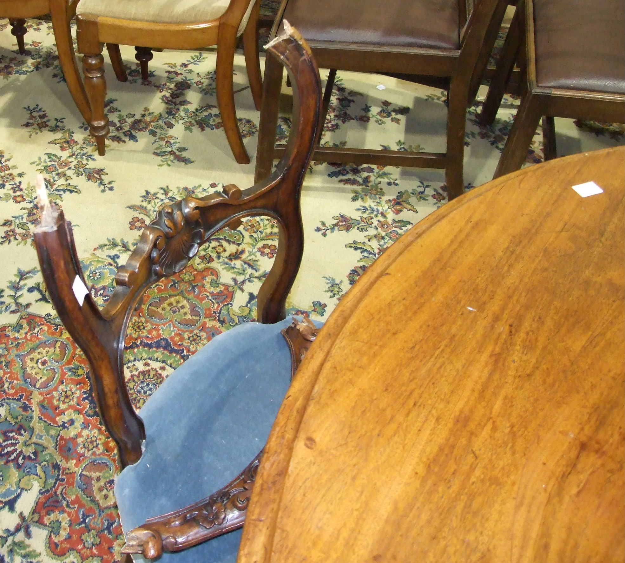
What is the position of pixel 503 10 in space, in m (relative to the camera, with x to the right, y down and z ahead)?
(0.59, -0.83, 1.68)

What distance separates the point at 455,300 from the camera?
1.82ft

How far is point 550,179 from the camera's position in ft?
2.27

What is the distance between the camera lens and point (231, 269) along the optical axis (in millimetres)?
1440

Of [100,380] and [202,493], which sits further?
[202,493]

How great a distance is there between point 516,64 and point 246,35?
109 cm

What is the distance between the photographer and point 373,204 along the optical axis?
1651mm

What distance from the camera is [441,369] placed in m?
0.50

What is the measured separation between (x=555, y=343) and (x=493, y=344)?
0.06 m

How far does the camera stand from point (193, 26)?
1.39m

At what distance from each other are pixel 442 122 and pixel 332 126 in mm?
401

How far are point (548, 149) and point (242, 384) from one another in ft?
4.42

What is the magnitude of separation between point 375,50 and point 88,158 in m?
0.96

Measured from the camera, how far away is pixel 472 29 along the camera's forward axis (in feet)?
4.00

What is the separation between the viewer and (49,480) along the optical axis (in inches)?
41.6

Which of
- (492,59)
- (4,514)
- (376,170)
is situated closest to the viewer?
(4,514)

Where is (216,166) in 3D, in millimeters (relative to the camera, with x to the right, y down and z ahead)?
(-299, -358, 1705)

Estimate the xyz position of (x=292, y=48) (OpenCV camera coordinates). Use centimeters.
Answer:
(-2, -24, 56)

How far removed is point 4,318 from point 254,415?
91 cm

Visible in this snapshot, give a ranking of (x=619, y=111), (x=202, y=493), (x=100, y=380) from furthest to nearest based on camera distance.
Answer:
1. (x=619, y=111)
2. (x=202, y=493)
3. (x=100, y=380)

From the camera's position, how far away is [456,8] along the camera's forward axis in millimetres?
1347

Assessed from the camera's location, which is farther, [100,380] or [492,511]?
[100,380]

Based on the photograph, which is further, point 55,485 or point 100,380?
point 55,485
